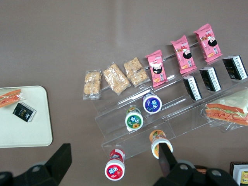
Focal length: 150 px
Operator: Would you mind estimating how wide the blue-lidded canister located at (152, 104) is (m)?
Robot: 0.055
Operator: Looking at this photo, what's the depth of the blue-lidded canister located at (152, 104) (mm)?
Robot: 443
